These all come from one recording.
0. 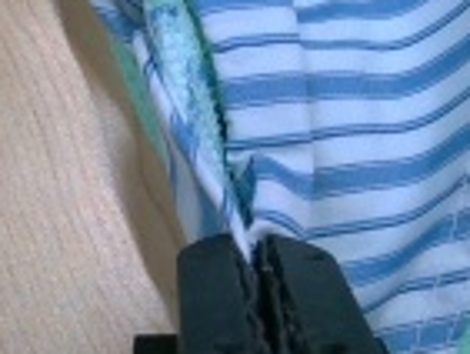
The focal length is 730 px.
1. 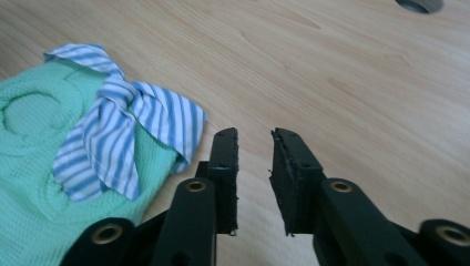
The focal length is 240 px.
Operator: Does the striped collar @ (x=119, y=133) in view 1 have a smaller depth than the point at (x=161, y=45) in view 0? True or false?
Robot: False
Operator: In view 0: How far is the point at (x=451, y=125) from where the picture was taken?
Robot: Approx. 13.7 cm
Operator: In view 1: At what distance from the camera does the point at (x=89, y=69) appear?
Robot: Approx. 19.2 cm
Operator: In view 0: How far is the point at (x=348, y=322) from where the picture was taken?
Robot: Approx. 8.0 cm
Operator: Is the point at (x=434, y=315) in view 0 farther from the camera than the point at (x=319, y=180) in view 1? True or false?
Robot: True
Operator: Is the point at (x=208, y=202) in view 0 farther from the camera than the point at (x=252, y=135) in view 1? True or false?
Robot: False
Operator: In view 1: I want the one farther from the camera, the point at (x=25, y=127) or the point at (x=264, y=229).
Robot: The point at (x=25, y=127)
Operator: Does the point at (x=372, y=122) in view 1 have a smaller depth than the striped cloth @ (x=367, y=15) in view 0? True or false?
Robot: False
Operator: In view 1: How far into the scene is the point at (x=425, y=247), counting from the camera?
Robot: Approx. 5.5 cm
